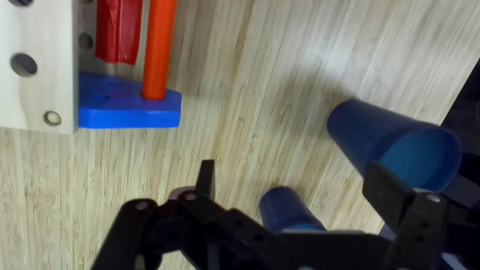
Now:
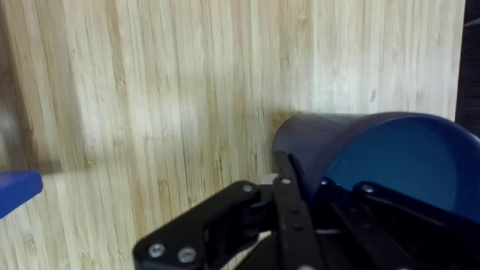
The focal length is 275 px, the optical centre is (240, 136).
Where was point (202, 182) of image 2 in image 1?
[266, 126]
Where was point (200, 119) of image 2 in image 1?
[281, 85]
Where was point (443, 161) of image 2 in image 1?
[424, 158]
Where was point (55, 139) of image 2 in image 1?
[183, 70]
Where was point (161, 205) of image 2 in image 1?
[235, 134]
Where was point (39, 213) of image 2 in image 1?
hidden
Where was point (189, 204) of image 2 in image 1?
[252, 138]
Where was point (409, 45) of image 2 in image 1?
[432, 74]
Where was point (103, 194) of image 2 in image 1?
[201, 116]
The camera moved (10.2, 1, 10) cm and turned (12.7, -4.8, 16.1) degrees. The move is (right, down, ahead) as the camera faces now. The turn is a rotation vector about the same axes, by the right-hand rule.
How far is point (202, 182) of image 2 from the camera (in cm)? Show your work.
In image 1: (266, 126)
Lens distortion: small
Without the rotation = (266, 126) rotated by (-12.7, 4.8, -16.1) degrees = (295, 177)
Disparity in x = 295 - 202 = 93 px
Pixels from centre = 295 - 240 = 55 px
Depth = (focal length × move right - pixels from centre × move ahead) / disparity = (275 × 10.2 - 55 × 10) / 93 = (2805 - 550) / 93 = 2255 / 93 = 24.2 cm
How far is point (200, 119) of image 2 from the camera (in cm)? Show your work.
In image 1: (281, 85)
Lens distortion: small
Without the rotation = (281, 85) rotated by (-12.7, 4.8, -16.1) degrees = (296, 133)
Disparity in x = 296 - 200 = 96 px
Pixels from centre = 296 - 240 = 56 px
Depth = (focal length × move right - pixels from centre × move ahead) / disparity = (275 × 10.2 - 56 × 10) / 96 = (2805 - 560) / 96 = 2245 / 96 = 23.4 cm
